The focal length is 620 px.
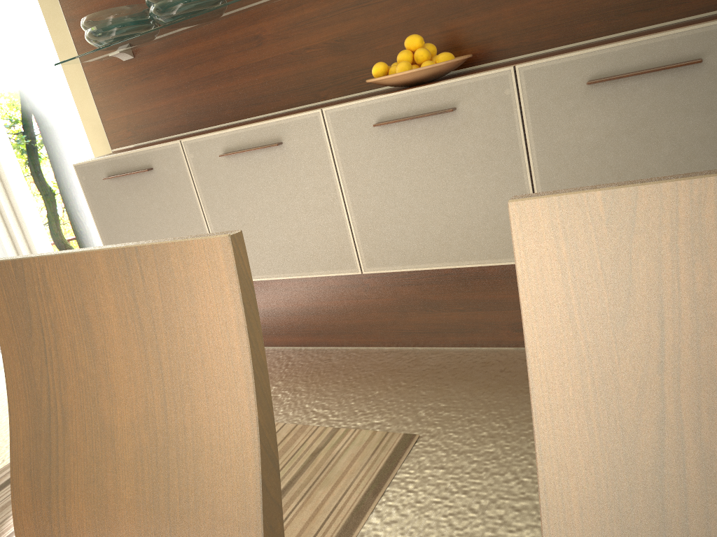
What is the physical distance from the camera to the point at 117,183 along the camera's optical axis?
8.19 ft

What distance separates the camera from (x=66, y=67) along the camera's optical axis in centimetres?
291

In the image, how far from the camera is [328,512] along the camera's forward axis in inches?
67.6

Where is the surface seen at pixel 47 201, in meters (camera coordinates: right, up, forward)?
(-1.76, 0.38, 3.52)

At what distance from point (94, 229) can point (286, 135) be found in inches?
72.5

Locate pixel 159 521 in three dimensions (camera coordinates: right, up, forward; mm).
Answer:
(-184, -234, 573)

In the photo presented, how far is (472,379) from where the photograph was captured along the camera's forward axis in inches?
87.5

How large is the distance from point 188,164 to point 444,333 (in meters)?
1.18

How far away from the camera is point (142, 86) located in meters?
2.70

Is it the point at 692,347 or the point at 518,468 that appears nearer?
the point at 692,347

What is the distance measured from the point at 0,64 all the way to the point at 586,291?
3.70 meters

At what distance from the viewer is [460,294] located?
2.38 metres

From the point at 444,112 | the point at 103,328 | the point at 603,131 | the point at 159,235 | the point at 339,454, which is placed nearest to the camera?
the point at 103,328

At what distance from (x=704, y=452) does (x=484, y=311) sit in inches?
79.6

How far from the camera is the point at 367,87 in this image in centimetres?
224

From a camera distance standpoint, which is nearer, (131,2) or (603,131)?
(603,131)

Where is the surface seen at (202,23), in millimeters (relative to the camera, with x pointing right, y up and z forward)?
(-592, 933, 2361)

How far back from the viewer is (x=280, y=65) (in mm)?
2363

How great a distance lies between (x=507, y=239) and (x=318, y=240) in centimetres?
66

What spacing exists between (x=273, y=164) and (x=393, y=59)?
557mm

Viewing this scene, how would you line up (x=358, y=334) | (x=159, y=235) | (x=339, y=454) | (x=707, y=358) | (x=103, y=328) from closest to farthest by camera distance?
(x=707, y=358)
(x=103, y=328)
(x=339, y=454)
(x=159, y=235)
(x=358, y=334)

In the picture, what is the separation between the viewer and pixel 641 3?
5.83ft

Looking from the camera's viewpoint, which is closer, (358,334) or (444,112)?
(444,112)
